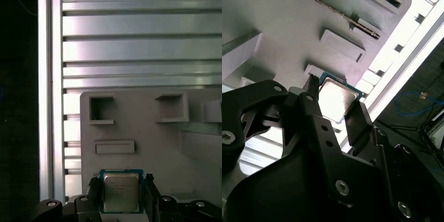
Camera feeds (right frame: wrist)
Question: How far do you reckon the cpu @ (336,98) is from the point at (324,32)?
Answer: Straight-line distance, the cpu @ (336,98) to the point at (324,32): 4.1 in.

Question: The point at (236,73) is it farther from camera than the cpu @ (336,98)? Write 1 for yes and 0 for no.
Answer: 1

Question: how far away is the point at (242,114) from the camera in this shot
Answer: Measured from the camera, the point at (242,114) is 3.2 in away.

Question: Which object lies further away from the lens, the point at (277,183) or the point at (386,140)?
Answer: Of the point at (277,183) and the point at (386,140), the one farther from the camera is the point at (386,140).

